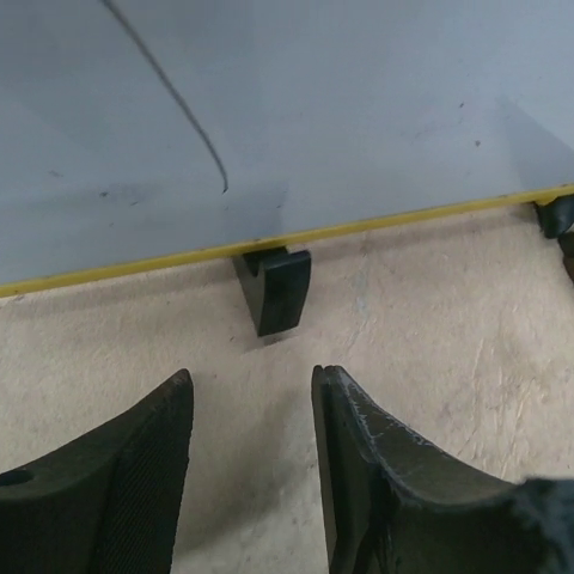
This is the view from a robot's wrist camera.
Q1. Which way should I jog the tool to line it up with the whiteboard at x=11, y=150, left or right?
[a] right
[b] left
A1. b

